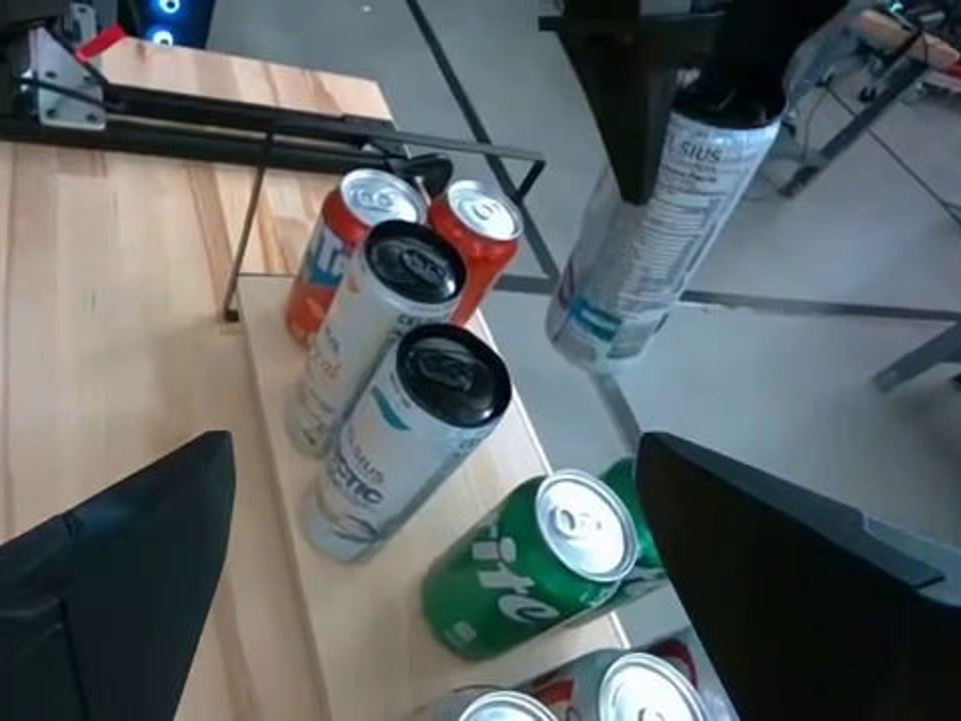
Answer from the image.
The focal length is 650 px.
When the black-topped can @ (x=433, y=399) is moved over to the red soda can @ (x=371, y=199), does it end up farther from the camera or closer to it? farther
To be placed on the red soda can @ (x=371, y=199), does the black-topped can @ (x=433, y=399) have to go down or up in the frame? up
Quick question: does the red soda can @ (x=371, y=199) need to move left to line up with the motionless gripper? No.
